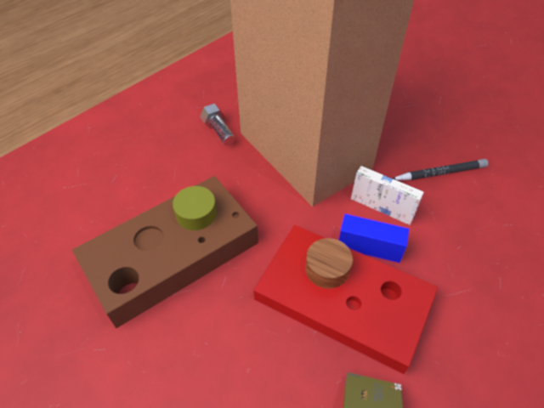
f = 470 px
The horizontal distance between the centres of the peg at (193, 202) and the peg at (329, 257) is 140 mm.
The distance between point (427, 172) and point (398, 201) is 76 mm.
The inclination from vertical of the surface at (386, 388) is 56°.
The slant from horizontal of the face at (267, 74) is 90°.
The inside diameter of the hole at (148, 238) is 29 mm.
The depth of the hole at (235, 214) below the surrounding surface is 5 mm.
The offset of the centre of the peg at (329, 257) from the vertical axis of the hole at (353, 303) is 41 mm.
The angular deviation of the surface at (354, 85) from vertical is 0°.
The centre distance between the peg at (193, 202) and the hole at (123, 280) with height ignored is 95 mm.
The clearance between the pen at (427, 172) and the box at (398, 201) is 33 mm.
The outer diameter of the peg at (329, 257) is 42 mm.
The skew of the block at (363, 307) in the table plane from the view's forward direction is 61°.
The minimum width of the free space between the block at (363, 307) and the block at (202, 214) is 28 mm.
